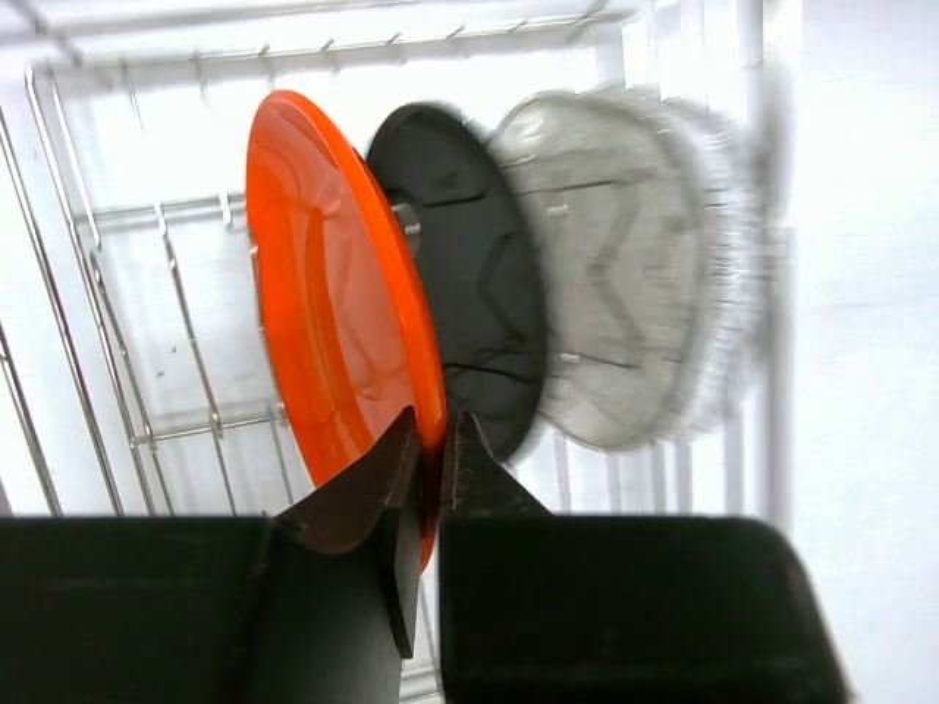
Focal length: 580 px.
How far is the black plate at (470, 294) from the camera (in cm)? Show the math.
Actual span: about 12.5 cm
Edges: (418, 105), (528, 430)
Apparent span = sqrt((528 - 418)^2 + (430 - 105)^2) = 343 px
Distance from the camera = focal length * actual span / apparent span = 580 * 12.5 / 343 = 21.1 cm
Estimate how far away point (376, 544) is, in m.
0.069
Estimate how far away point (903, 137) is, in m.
0.344
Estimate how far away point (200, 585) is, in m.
0.032
